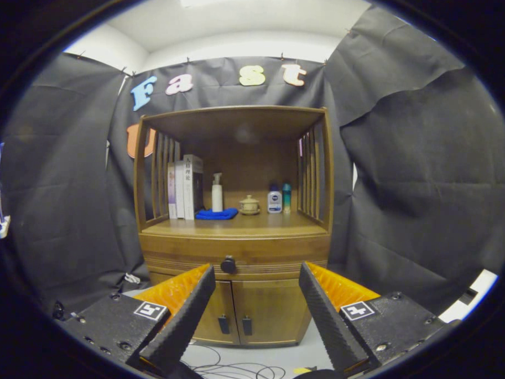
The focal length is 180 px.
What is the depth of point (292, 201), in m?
0.817
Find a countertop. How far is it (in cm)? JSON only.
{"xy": [254, 223], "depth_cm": 60.1}
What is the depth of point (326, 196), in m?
0.477
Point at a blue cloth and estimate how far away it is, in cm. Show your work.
Position in the image: (216, 214)
Edge pixels: (195, 216), (237, 213)
Size in pixels = √((237 − 195)² + (216 − 213)²) = 42 px
Real size ≈ 17.2 cm
Depth = focal length × real size ÷ size in pixels = 180 × 17.2 ÷ 42 = 73.7 cm
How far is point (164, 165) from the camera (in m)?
0.628
